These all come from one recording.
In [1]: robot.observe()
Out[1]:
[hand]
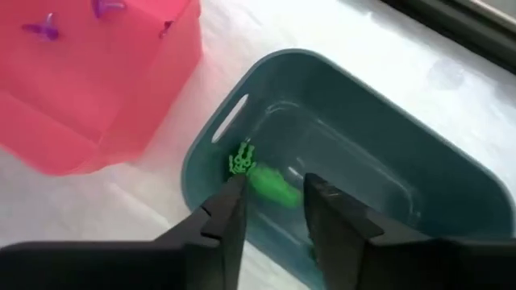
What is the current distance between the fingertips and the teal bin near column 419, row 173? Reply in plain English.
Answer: 10.2 cm, roughly.
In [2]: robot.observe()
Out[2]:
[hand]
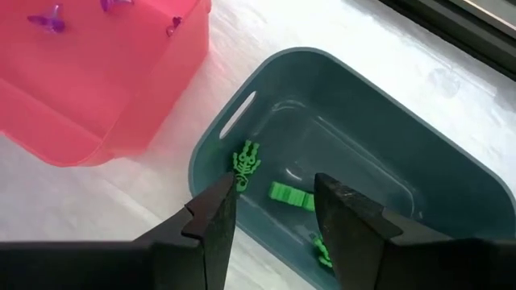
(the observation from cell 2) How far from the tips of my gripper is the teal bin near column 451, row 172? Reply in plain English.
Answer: 10.3 cm away.
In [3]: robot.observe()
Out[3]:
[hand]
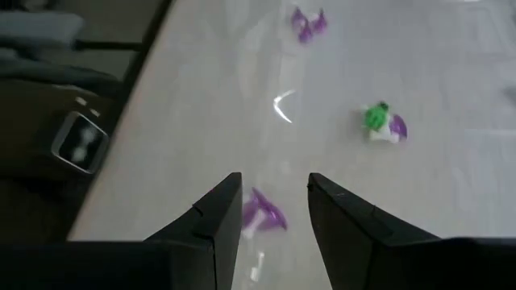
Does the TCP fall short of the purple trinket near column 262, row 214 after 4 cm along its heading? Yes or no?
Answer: yes
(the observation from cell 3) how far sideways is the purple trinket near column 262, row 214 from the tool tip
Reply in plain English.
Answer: My estimate is 0.6 cm left.
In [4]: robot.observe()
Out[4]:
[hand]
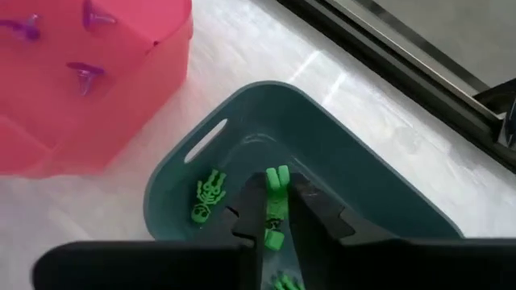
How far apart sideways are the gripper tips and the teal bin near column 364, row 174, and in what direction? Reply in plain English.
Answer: 5.2 cm right, approximately.
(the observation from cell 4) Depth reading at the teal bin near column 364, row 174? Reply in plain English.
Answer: Around 15.2 cm.
